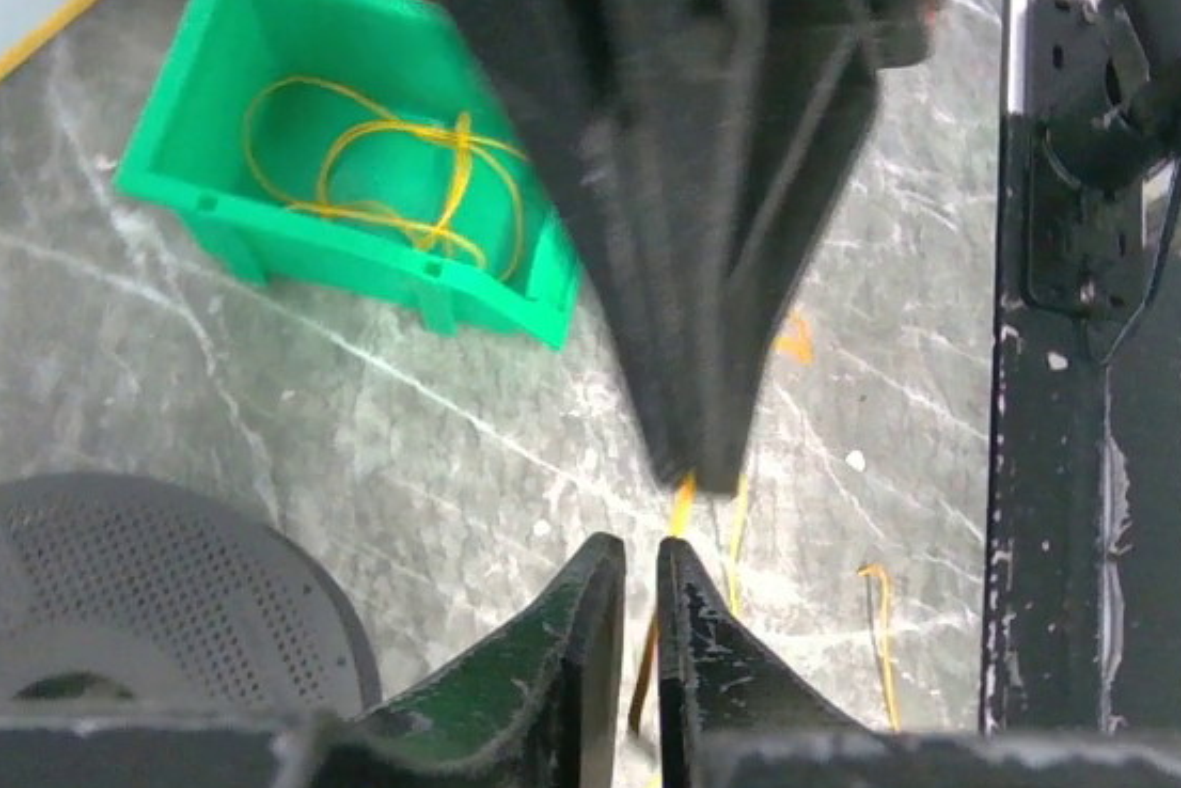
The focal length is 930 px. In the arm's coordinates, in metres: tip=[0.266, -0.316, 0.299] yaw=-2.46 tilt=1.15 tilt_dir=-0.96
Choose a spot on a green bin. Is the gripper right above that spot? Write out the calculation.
Green bin: at (285, 22)
Where the gripper would land: (564, 638)
Error right in the picture ~ -0.138 m
Error up in the picture ~ 0.261 m
Picture right, in the arm's axes = (cos(yaw), sin(yaw)) = (cos(-2.46), sin(-2.46)) = (-0.777, -0.630)
Picture up, in the arm's axes = (-sin(yaw), cos(yaw)) = (0.630, -0.777)
Move = error right * picture right + error up * picture up = -0.138 * (-0.777, -0.630) + 0.261 * (0.630, -0.777) = (0.272, -0.116) m
Target = tip + move = (0.266, -0.316) + (0.272, -0.116) = (0.538, -0.432) m
Distance to move = sqrt(0.272**2 + (-0.116)**2) = 0.296 m
Lined up (within 0.02 m)? 0.296 >= 0.02, so no
